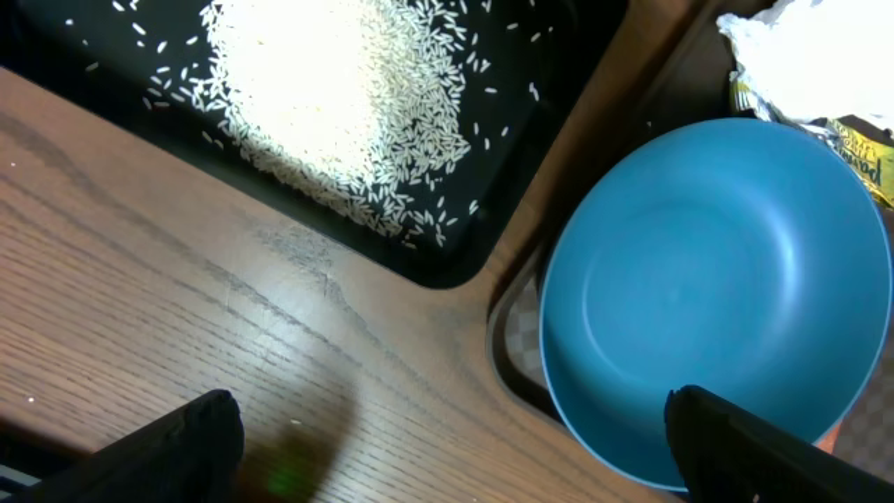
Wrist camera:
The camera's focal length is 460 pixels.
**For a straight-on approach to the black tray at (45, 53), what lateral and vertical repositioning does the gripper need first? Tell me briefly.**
Approximately 19.7cm to the left and 6.3cm up.

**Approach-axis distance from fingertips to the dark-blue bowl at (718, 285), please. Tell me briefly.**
17.5cm from the fingertips.

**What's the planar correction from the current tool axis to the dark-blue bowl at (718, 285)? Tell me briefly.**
Shift 16.9cm to the right and 7.1cm down.

